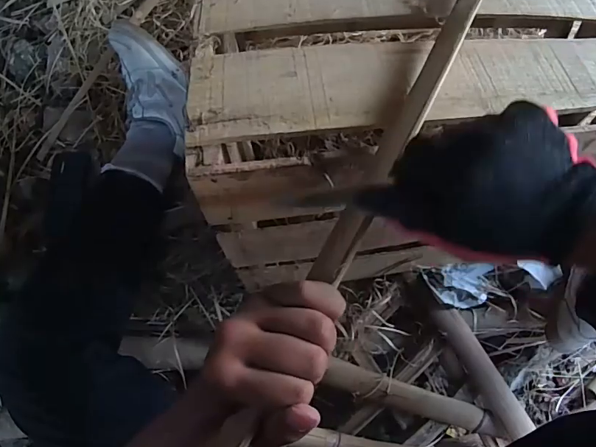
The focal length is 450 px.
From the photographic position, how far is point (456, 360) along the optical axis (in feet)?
2.08

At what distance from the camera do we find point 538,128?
234mm

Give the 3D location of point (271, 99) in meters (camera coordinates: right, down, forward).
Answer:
(-0.021, -0.097, 0.346)

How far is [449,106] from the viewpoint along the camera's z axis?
33.9 centimetres

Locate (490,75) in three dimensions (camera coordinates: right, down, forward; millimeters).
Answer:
(166, -126, 351)

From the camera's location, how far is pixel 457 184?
0.24m

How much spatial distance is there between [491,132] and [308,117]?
14.6 cm

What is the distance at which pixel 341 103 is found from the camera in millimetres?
343

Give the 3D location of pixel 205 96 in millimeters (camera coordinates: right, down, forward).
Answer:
(-75, -100, 349)

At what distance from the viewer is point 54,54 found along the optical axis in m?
0.79

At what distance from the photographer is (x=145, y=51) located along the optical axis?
682 mm

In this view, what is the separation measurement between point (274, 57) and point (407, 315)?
41.9 cm

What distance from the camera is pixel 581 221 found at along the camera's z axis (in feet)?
0.75

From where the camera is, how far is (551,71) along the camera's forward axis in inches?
13.87
